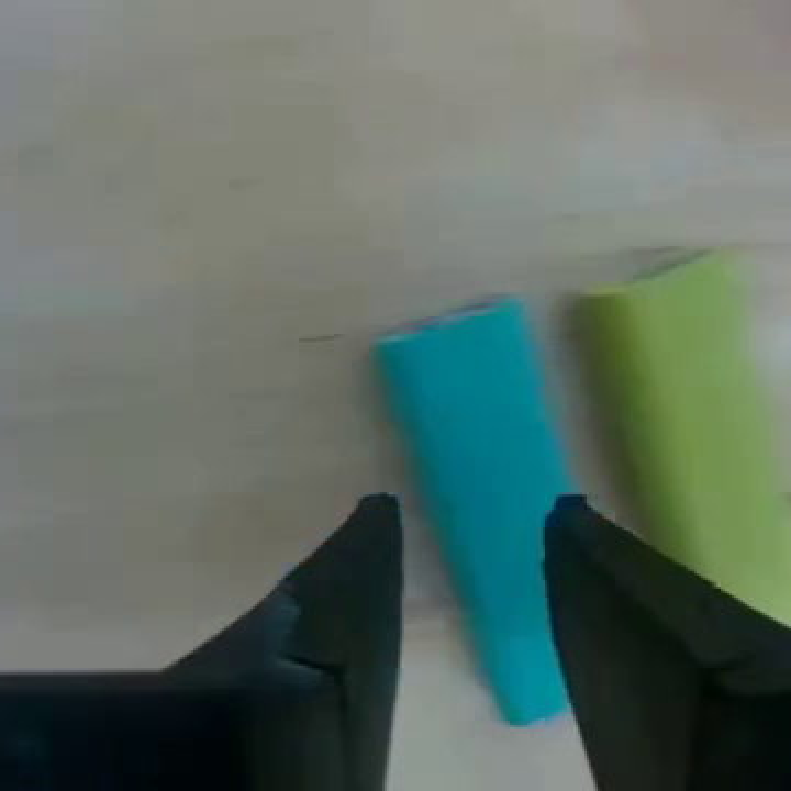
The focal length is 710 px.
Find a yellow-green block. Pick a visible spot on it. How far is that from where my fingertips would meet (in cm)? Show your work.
Where the fingertips would meet: pixel (476, 527), depth ≈ 11.0 cm
Yellow-green block: pixel (675, 376), depth ≈ 12.3 cm
Forward = object depth - fingertip depth = 12.3 - 11.0 = 1.3 cm
Right of the fingertips ≈ 3.6 cm
Down from the fingertips ≈ -2.4 cm
Total distance = √(forward² + right² + down²) = √(1.3² + 3.6² + (-2.4)²) = 4.5 cm
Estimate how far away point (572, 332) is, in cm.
13.1
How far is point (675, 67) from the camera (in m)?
0.12
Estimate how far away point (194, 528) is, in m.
0.13
